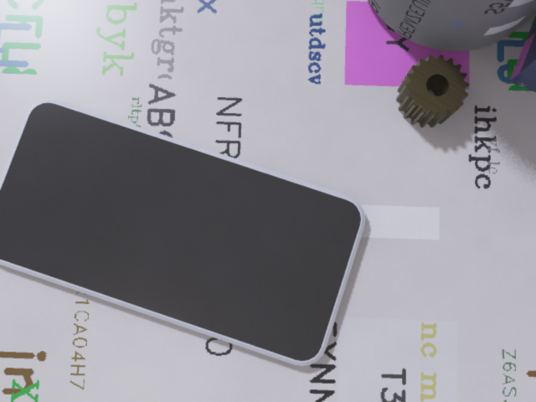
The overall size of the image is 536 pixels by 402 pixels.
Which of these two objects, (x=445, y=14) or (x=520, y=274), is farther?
(x=520, y=274)

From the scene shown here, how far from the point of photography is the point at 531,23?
28.0 centimetres

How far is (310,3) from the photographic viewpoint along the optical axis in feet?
0.922

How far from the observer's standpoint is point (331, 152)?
0.896 feet

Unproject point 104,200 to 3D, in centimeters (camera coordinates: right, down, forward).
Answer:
(-6.5, 0.0, 26.3)

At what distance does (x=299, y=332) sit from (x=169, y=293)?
0.052 meters

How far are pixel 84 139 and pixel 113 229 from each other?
38 millimetres

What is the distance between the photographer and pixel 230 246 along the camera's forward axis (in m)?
0.260

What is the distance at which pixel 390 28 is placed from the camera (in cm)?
28.0

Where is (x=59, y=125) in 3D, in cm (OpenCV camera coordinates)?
(-8.3, -3.0, 26.6)

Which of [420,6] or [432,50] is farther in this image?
[432,50]

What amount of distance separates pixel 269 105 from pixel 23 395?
0.499 feet

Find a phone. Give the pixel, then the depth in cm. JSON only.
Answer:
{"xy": [177, 231], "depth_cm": 26.1}

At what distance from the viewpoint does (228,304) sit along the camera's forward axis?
25.8 centimetres

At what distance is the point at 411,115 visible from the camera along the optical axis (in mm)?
271

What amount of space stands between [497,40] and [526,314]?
0.111 meters

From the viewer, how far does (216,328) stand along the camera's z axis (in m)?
0.256
